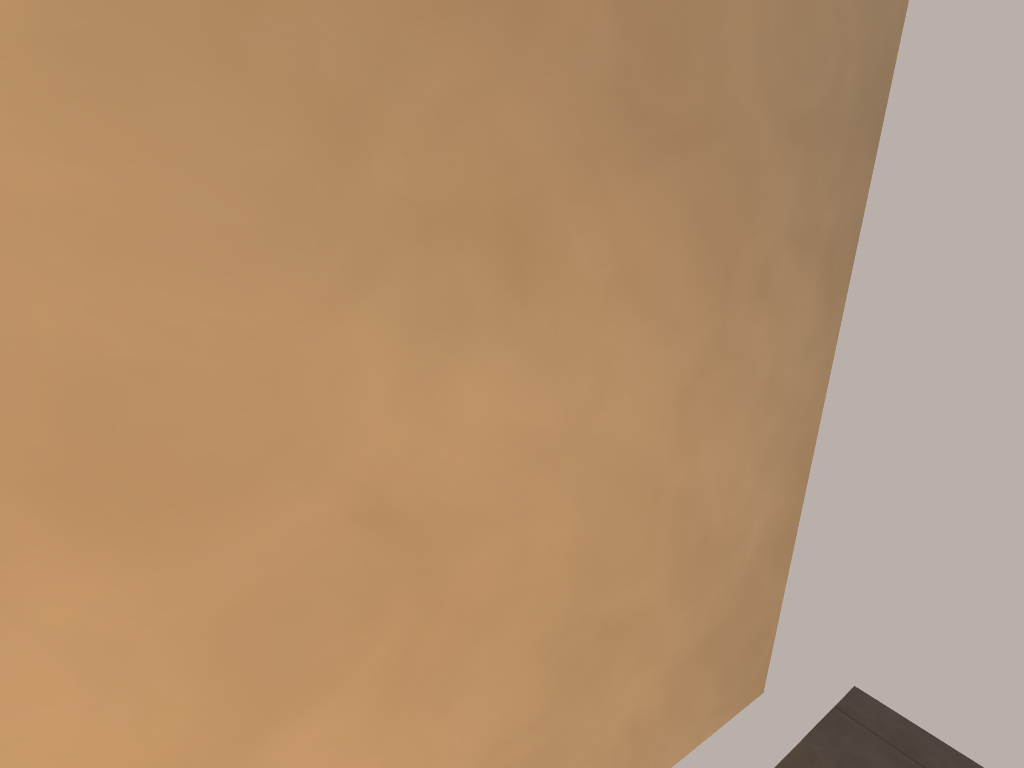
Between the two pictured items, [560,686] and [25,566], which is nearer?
[25,566]

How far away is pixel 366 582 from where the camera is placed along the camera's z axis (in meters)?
0.737

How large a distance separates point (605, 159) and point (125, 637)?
1041 mm

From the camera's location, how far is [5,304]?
17.85 inches

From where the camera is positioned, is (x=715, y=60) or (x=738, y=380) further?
(x=738, y=380)

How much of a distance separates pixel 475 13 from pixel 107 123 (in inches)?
19.63

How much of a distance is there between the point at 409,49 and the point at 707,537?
1.373m

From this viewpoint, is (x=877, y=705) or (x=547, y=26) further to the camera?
(x=877, y=705)

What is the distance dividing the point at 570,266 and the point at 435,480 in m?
0.467

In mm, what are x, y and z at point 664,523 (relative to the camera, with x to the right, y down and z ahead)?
(407, 373, 1188)

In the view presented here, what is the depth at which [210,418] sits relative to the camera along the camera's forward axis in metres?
0.571

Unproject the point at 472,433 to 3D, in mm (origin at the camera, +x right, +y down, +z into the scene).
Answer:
(-71, 89, 796)

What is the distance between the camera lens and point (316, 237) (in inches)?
23.55

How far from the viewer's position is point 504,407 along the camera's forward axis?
824 millimetres

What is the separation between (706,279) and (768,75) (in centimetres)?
50.4

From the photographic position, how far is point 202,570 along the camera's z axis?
1.967ft

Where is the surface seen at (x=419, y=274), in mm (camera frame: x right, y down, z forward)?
(-143, -169, 686)

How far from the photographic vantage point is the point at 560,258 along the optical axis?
0.829 meters

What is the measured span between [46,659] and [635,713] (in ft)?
4.425

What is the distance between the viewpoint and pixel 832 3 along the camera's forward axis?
1.155 metres

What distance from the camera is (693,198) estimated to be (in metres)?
1.002

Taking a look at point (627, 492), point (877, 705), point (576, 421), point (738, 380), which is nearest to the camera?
point (576, 421)

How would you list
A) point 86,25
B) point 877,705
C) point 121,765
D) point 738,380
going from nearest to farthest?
point 86,25
point 121,765
point 738,380
point 877,705
